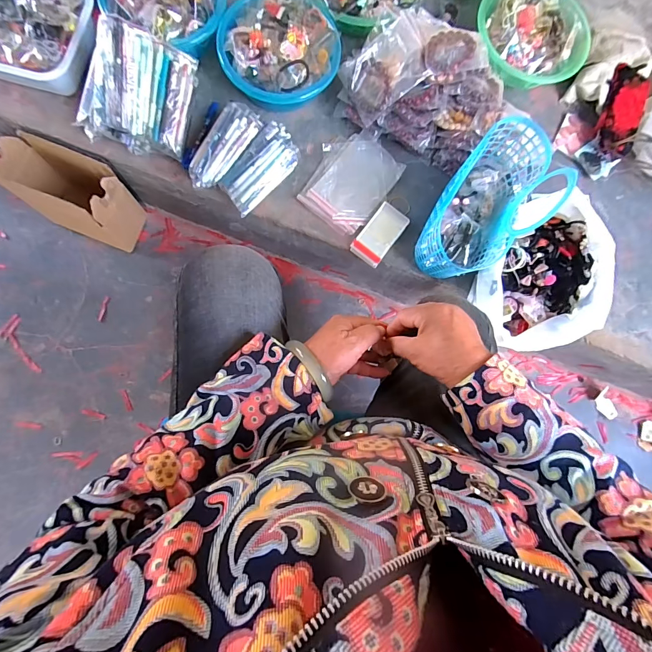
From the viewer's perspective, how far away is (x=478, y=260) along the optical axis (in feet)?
2.12

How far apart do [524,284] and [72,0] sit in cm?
98.2

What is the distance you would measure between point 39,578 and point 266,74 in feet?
2.54

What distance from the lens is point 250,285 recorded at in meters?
0.38

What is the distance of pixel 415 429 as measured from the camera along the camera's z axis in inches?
13.76

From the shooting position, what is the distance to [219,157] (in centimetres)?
65.7

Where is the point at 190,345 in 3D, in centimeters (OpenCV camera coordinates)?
(-14.1, 2.1, 36.9)

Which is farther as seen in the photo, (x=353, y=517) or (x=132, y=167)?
(x=132, y=167)

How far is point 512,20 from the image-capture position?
749 millimetres

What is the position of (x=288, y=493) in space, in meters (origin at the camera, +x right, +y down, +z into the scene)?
(-0.023, 0.104, 0.216)

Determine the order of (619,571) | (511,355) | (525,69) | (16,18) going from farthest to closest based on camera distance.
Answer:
(511,355), (525,69), (16,18), (619,571)

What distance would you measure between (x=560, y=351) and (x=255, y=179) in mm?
786

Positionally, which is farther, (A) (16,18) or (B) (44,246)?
(B) (44,246)

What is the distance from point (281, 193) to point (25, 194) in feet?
1.75

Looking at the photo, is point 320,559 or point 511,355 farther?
point 511,355

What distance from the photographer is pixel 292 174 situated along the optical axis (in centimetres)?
71.8

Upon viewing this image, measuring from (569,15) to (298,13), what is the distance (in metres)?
0.58

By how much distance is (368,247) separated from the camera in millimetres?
709

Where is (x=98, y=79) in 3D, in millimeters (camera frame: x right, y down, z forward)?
(-377, -406, 602)

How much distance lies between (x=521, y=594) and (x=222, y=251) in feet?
1.19

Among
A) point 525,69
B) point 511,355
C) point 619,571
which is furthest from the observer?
point 511,355

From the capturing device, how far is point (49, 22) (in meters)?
0.65

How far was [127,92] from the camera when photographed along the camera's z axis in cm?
60.2
